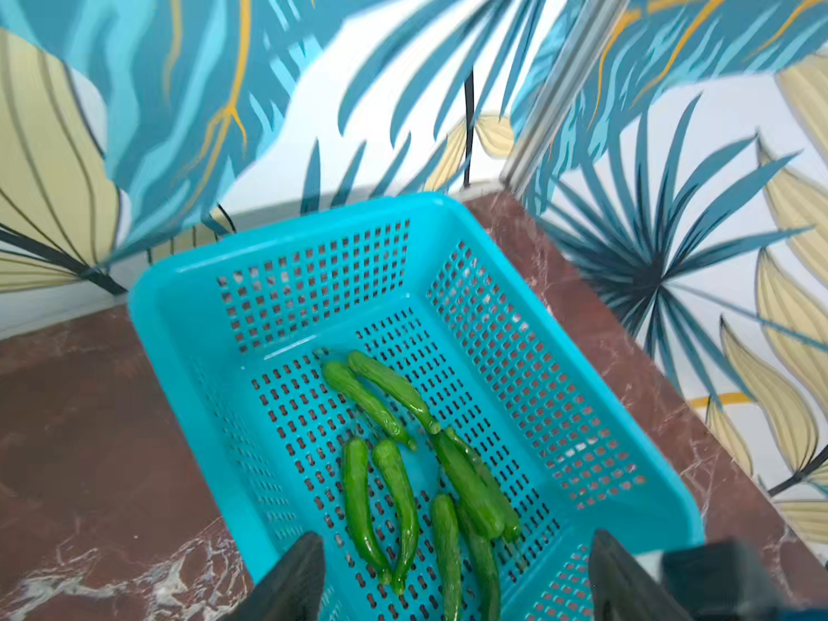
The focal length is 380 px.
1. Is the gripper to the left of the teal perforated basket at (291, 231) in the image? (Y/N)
N
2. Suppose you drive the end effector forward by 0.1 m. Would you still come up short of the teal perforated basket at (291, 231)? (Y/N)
Y
